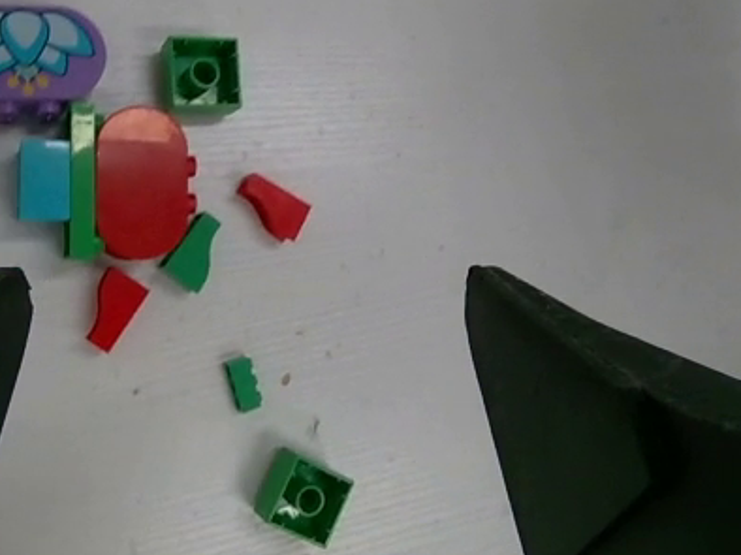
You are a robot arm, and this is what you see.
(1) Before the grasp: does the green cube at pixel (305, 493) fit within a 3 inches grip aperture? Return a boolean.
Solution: True
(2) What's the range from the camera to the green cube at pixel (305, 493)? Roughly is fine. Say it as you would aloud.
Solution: Thirteen inches.
